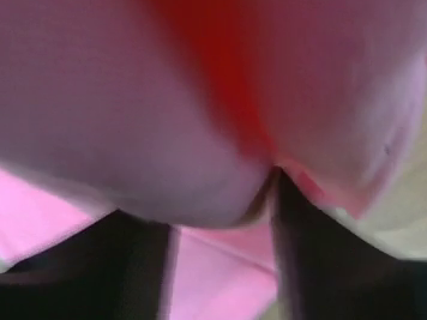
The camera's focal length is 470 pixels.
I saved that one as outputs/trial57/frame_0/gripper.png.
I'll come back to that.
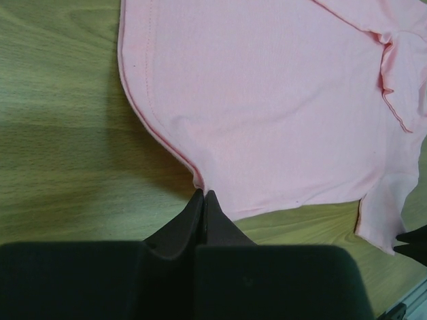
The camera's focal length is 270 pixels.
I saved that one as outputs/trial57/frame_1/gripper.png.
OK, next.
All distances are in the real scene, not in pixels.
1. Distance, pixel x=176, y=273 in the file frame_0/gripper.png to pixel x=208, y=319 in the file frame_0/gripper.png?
Roughly 0.027 m.
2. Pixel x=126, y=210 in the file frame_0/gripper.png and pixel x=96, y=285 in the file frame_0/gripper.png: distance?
approx 0.039 m
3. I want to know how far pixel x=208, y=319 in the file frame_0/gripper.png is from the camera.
Looks like 0.241 m.
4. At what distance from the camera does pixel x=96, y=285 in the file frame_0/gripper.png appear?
Maybe 0.071 m.
